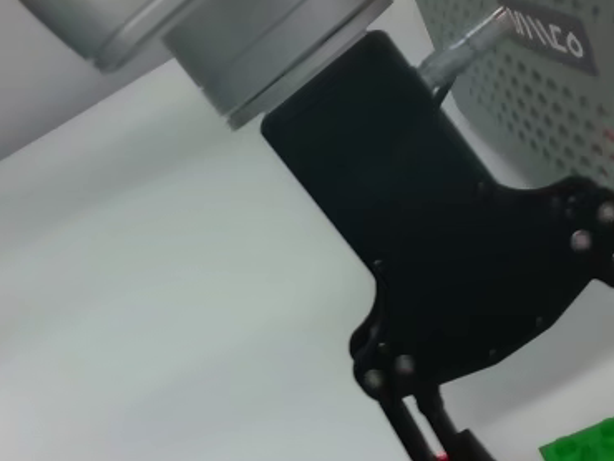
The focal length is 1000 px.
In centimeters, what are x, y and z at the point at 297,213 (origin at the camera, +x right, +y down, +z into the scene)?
(-0.5, -0.9, 52.3)

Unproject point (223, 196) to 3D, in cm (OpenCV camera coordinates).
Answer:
(-4.7, -1.9, 56.7)

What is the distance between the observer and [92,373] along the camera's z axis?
48.9 centimetres

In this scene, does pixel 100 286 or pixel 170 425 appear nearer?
pixel 170 425

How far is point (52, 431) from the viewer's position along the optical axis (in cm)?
46.7

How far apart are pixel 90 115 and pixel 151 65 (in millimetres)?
75

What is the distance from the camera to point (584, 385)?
365mm

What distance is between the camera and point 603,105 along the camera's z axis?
346mm

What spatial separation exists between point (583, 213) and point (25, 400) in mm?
331

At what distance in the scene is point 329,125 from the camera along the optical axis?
0.248 metres

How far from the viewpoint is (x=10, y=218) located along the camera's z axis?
0.659 m

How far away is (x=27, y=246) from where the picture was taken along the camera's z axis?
620 mm

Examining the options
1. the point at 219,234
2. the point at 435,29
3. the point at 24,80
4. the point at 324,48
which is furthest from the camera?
the point at 24,80

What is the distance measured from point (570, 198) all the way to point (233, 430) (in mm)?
212

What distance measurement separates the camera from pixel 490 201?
25.3 cm

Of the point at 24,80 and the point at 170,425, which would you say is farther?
the point at 24,80

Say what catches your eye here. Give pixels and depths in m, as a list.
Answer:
- green block [596,448]: 0.333 m
